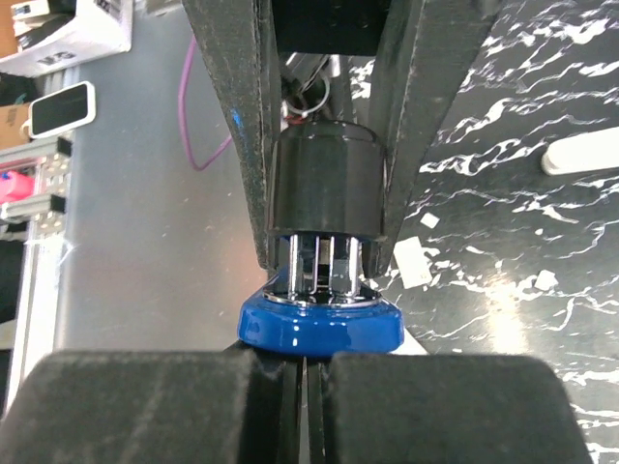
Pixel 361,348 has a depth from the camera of 79 millimetres.
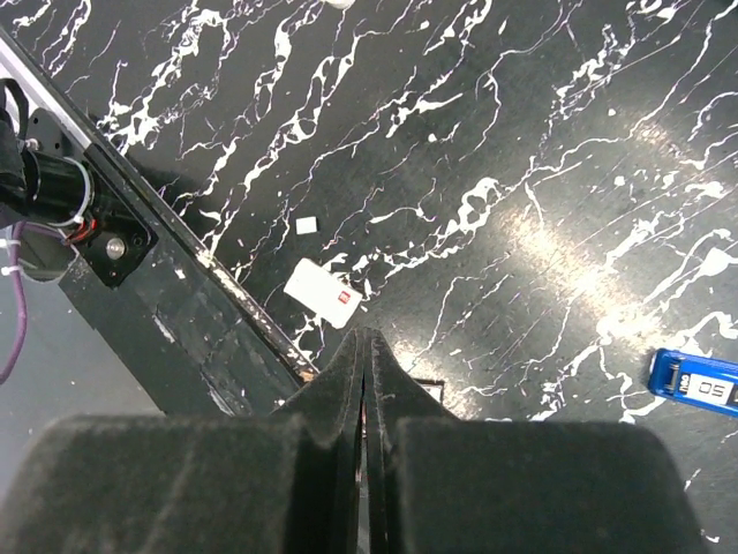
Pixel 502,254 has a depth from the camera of 331 millimetres.
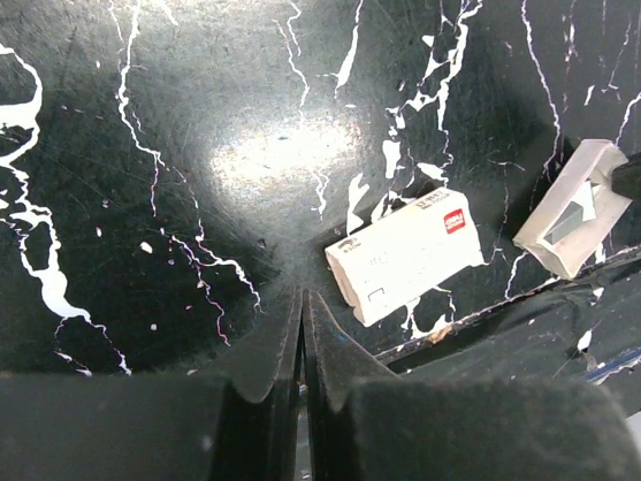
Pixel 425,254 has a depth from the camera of 169 millimetres.
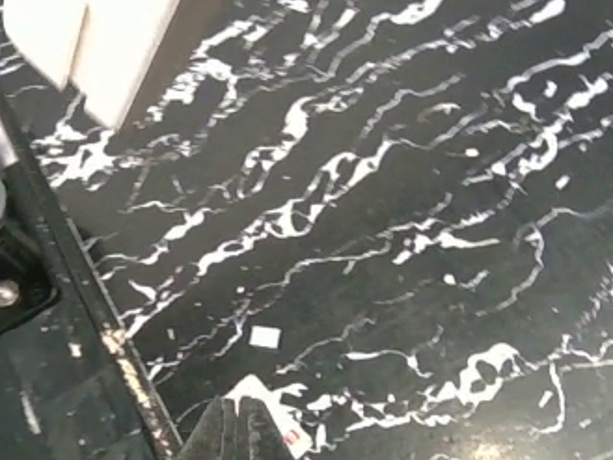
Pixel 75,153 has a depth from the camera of 549 millimetres.
